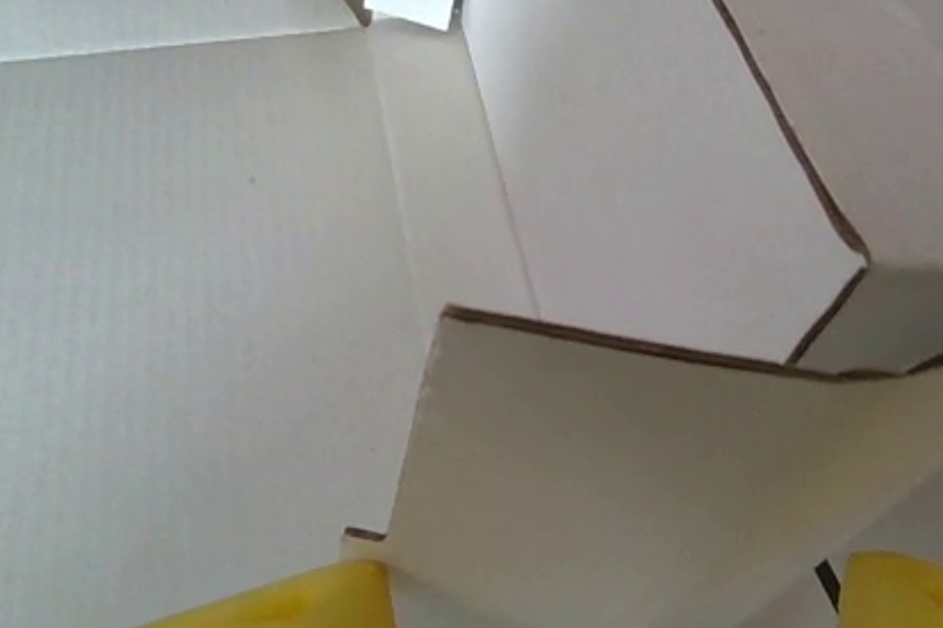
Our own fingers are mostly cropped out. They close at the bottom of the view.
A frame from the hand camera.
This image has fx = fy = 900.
### Can you tell how far the paper box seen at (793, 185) is from the camera? A rough figure will do. Reply in plain English.
Close to 96 millimeters.

### Operator check: the paper box left or right of TCP? Reply in plain English.
Looks like right.

### In the camera on the hand, the paper box is how much up or down from the gripper center line? A rough figure will do. Reply in plain English.
Roughly 38 millimeters up.

